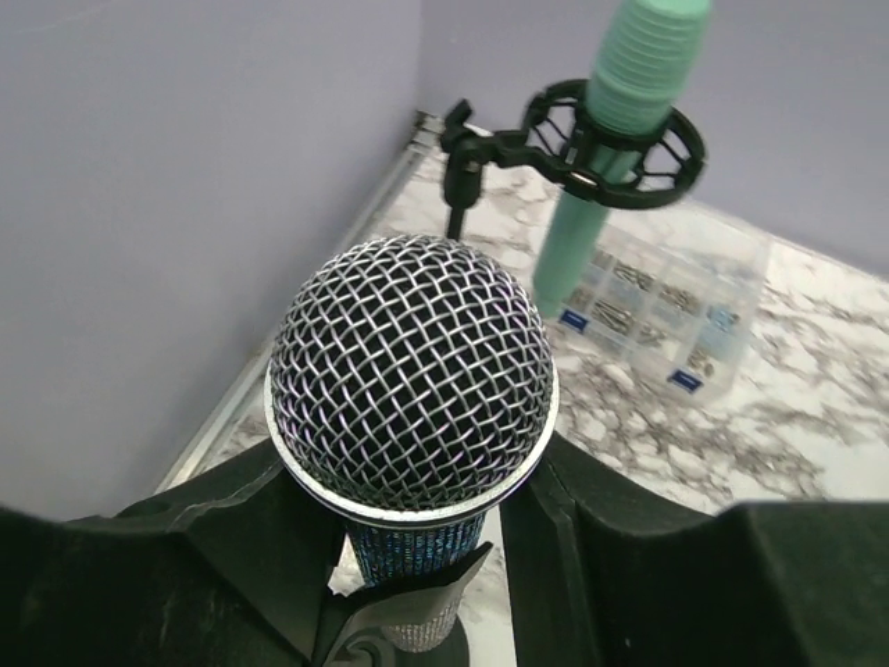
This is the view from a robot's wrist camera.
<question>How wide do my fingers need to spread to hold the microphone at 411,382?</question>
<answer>5.0 centimeters</answer>
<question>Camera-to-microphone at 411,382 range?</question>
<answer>8.3 centimeters</answer>
